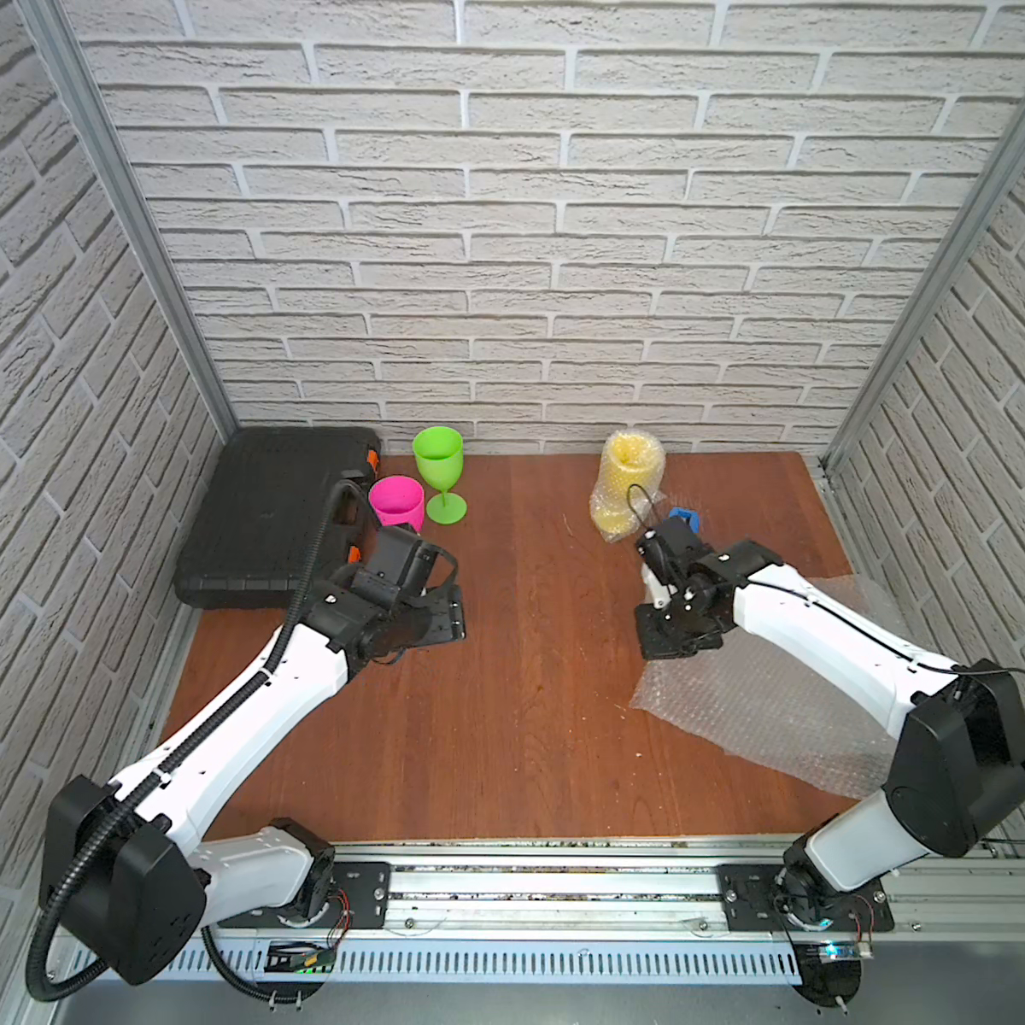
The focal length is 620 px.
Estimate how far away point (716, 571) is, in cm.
60.9
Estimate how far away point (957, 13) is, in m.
0.717
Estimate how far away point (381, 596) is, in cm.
60.2
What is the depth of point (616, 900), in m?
0.769
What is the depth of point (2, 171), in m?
0.663
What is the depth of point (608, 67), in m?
0.757
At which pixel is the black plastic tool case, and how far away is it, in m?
(280, 518), 1.039 m
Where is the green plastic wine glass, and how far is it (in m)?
(440, 451), 1.043 m
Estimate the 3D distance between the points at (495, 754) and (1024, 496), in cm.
78.1
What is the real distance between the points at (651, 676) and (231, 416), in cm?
88.5
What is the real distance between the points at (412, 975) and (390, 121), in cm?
104.5
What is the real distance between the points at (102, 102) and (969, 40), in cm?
107.0
